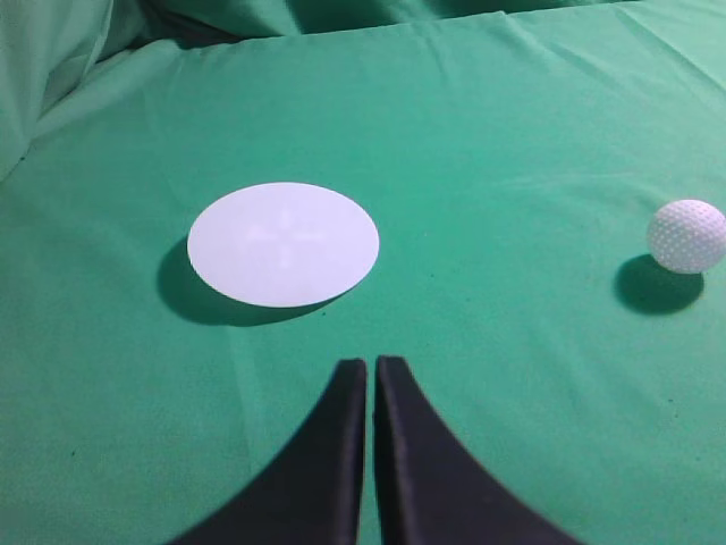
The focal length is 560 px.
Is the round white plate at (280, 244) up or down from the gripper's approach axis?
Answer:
down
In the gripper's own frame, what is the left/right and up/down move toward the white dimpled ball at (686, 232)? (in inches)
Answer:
6.4 inches to the right, then 0.8 inches down
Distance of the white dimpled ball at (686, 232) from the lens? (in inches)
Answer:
about 11.4 inches
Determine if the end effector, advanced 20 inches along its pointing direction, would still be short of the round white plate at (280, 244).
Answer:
no
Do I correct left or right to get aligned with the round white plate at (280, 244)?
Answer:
left
